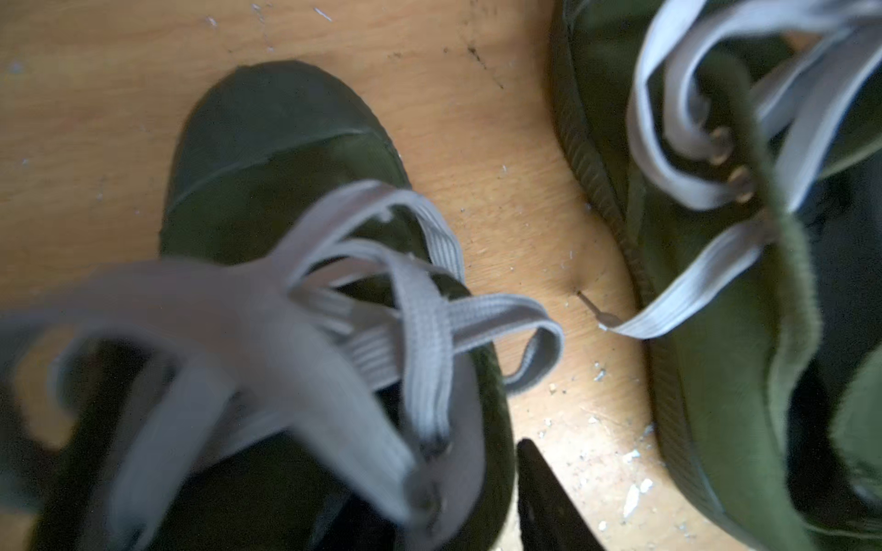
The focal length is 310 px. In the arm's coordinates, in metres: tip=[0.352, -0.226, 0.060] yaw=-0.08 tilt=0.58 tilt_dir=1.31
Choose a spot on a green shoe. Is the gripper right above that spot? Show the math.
Green shoe: at (767, 410)
Spot straight below the gripper: (436, 403)
Error right in the picture ≈ 0.109 m
Error up in the picture ≈ 0.009 m, after correcting for the viewing angle (in raw pixels, the point is below the landing spot)
Picture right, in the arm's axes = (cos(yaw), sin(yaw)) = (cos(-0.08), sin(-0.08)) = (0.997, -0.080)
Picture up, in the arm's axes = (-sin(yaw), cos(yaw)) = (0.080, 0.997)
Move = error right × picture right + error up × picture up = 0.109 × (0.997, -0.080) + 0.009 × (0.080, 0.997) = (0.109, 0.000) m
New position = tip + move = (0.352, -0.226) + (0.109, 0.000) = (0.461, -0.226) m
Distance to move = √(0.109² + 0.000²) = 0.109 m
Lined up (within 0.02 m)? 0.109 ≥ 0.02, so no
